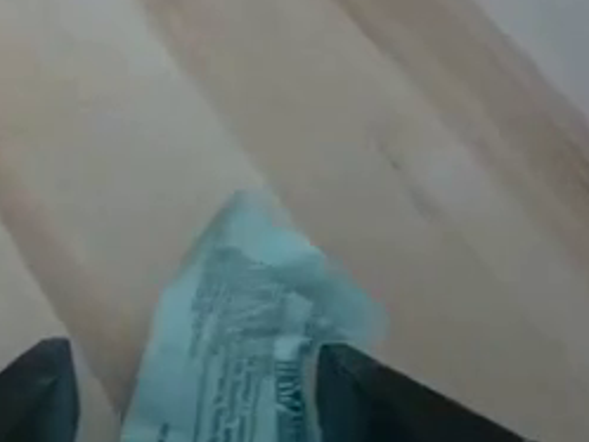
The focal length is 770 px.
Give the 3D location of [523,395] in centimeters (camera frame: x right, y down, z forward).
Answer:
(3.6, 2.8, 13.3)

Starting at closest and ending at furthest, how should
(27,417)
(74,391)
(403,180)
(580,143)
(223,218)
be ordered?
(27,417)
(74,391)
(223,218)
(403,180)
(580,143)

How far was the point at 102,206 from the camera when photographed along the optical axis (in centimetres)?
11.6

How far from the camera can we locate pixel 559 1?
0.191m

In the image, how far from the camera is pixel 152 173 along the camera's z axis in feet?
0.401

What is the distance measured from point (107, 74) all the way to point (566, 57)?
0.104 metres

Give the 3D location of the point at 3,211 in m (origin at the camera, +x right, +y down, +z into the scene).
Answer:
(-0.043, -0.001, 0.108)

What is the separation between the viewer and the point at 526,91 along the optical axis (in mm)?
171

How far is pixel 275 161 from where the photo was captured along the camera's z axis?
0.134 meters

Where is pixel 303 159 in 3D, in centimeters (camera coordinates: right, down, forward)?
(0.1, -1.1, 13.7)

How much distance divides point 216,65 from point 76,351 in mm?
61

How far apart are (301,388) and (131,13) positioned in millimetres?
74

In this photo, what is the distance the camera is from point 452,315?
0.135m

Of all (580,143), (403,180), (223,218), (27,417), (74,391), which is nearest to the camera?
(27,417)

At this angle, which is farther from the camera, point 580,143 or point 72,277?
point 580,143

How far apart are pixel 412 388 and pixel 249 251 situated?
32mm

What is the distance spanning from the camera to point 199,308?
106 mm

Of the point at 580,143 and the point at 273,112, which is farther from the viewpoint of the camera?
the point at 580,143

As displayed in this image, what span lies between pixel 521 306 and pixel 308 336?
0.049m

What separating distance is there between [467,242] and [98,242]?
0.218 feet

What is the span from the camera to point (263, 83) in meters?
0.141

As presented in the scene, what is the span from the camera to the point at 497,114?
0.164 meters

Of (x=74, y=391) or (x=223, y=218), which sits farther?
(x=223, y=218)
